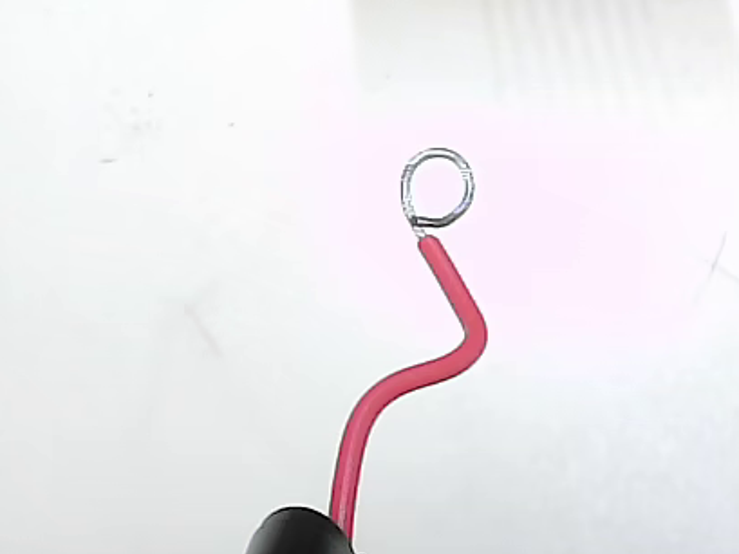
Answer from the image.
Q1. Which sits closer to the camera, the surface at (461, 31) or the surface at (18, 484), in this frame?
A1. The surface at (18, 484) is nearer.

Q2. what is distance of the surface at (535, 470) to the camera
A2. Roughly 0.242 m.

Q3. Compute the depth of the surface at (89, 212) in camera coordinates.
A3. Its depth is about 0.275 m.

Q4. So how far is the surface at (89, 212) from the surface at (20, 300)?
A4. roughly 0.026 m

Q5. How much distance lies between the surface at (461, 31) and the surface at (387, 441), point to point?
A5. 0.101 m

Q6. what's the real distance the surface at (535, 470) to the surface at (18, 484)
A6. roughly 0.107 m

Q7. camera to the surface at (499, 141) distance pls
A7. Around 0.275 m.

